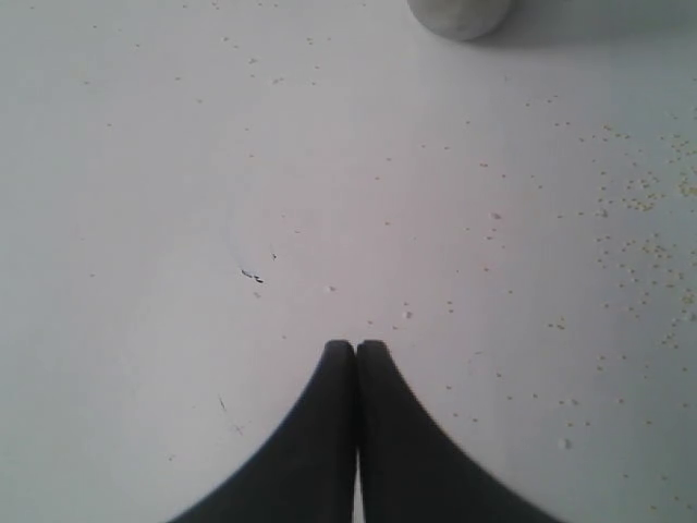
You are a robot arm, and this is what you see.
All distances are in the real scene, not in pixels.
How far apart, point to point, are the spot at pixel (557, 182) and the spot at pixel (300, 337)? ~0.173 m
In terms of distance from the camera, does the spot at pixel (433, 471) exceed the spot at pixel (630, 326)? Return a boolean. false
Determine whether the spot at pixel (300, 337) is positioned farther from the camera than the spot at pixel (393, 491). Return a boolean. true
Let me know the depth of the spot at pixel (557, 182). ~0.315 m
